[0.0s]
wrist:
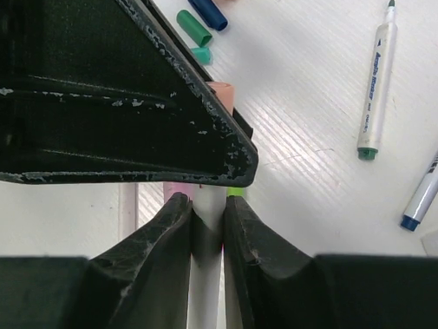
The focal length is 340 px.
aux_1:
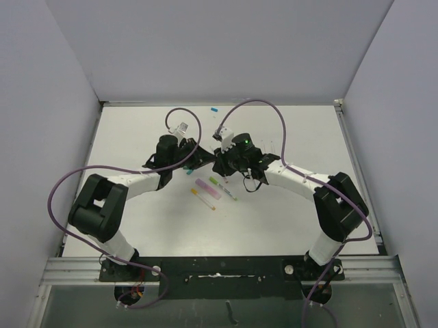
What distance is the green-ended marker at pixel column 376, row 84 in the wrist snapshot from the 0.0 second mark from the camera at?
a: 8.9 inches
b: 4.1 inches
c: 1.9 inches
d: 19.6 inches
a
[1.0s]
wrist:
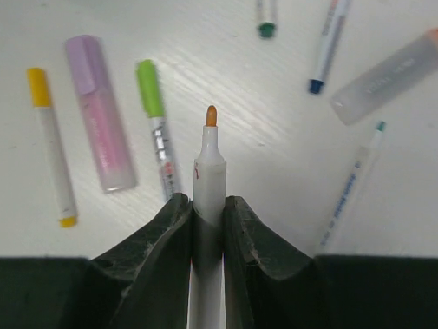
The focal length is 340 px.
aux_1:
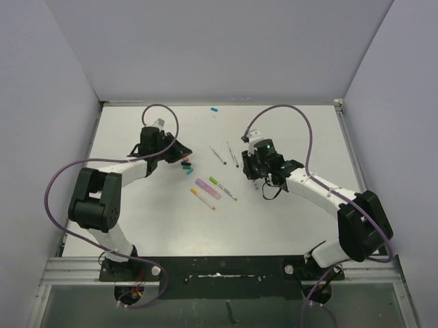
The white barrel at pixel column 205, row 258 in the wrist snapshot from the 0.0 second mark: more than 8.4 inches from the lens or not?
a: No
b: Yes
a
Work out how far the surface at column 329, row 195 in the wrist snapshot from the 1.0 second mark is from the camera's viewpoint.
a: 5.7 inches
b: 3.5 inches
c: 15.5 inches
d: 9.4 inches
d
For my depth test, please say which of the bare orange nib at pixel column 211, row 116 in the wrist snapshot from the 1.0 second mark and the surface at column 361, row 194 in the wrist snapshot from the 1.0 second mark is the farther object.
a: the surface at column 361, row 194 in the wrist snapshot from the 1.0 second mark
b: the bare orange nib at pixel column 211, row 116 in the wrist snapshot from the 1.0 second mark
a
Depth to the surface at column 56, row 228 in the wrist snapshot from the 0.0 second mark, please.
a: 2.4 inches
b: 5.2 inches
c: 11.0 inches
c
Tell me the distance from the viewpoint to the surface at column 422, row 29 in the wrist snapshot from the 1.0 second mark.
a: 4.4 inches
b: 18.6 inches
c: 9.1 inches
c
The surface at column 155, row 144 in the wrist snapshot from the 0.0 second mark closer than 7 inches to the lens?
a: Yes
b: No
a
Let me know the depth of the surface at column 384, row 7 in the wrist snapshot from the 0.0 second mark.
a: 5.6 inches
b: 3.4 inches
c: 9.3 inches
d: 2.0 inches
c
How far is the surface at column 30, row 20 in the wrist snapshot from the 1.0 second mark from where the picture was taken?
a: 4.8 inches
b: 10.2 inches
b
